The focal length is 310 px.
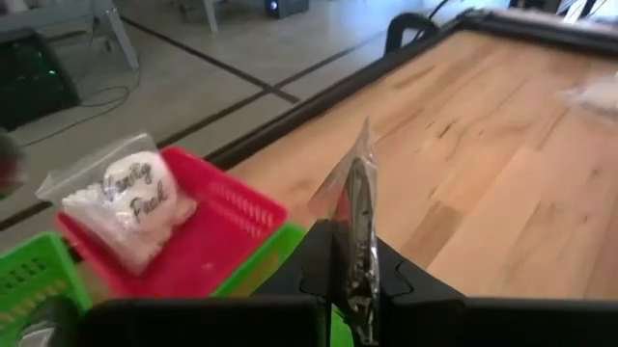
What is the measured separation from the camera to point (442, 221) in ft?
0.958

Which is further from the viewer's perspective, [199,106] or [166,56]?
[166,56]

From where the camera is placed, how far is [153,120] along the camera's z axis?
205.3cm

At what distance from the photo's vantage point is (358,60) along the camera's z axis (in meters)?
2.583

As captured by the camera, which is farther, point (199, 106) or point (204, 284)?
point (199, 106)

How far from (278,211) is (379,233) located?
0.104 m

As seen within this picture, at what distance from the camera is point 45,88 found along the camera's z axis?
83.21 inches

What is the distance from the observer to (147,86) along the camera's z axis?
2.439m

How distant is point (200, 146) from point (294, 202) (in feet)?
5.408

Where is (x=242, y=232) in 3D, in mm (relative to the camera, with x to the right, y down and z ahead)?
(-61, 51, 282)

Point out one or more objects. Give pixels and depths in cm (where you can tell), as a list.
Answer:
- white packet [130, 197]: 24.7 cm
- clear sachet [357, 212]

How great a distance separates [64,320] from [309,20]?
142.75 inches

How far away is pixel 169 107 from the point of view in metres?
2.170

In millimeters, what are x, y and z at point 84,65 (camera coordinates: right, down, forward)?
(-1997, -984, 2724)

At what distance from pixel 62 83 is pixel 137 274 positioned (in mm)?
2602

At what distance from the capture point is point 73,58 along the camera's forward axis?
8.978 ft

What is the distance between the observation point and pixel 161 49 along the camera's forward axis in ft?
9.827
